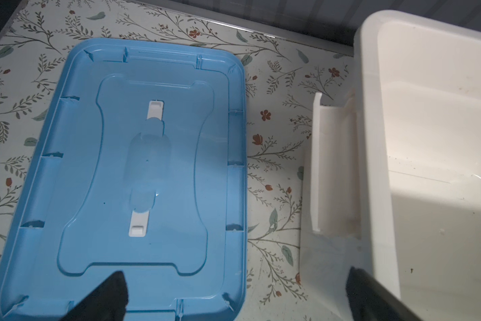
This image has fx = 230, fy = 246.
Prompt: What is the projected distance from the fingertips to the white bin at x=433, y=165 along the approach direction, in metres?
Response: 0.221 m

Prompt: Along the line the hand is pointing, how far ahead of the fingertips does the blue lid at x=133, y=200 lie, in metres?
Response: 0.155 m

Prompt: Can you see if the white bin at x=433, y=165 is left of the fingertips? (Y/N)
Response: N

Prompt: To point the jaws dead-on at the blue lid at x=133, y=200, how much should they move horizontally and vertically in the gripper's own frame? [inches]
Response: 4.7 in left, 3.1 in down

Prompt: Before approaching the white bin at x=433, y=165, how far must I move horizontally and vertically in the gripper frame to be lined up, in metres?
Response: 0.287 m right, 0.073 m down

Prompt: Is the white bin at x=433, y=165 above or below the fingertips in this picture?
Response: above

